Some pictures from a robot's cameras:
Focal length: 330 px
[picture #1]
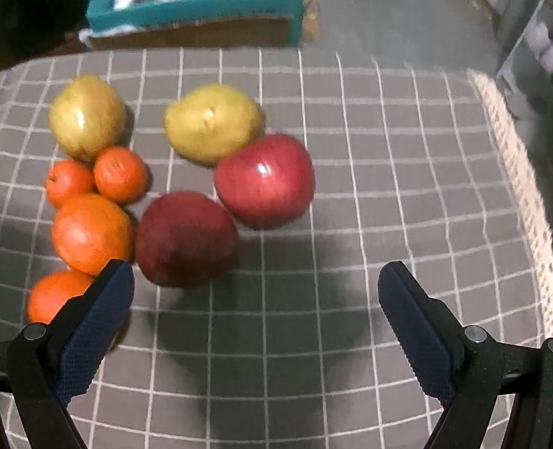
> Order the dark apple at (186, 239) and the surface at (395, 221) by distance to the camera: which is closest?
The dark apple at (186, 239).
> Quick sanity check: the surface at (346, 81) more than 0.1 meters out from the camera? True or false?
True.
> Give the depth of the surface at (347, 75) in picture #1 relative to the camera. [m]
0.298 meters.
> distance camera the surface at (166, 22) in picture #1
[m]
0.399 meters.
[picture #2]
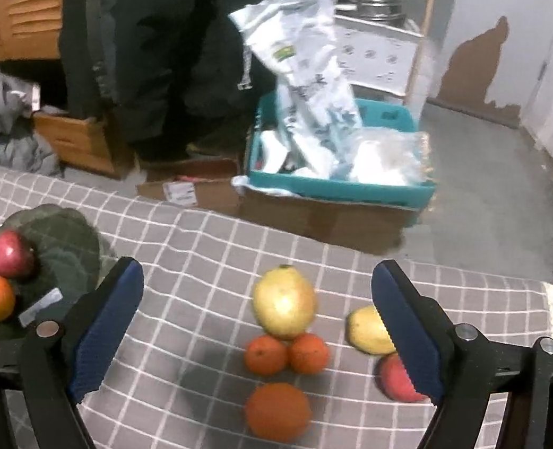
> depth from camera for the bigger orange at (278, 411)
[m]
0.269 meters.
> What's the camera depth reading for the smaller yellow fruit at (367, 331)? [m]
0.328 meters.
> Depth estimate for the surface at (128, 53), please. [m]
0.483 meters.
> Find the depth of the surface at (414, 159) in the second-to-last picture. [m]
0.289 meters.
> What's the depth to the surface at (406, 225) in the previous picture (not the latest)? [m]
0.268 meters.
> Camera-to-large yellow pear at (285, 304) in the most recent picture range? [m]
0.326 meters.
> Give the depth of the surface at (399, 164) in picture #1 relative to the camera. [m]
0.288 meters.
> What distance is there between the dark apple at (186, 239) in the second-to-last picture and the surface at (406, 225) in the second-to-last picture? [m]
0.184 meters.
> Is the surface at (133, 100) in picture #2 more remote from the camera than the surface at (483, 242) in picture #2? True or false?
False.
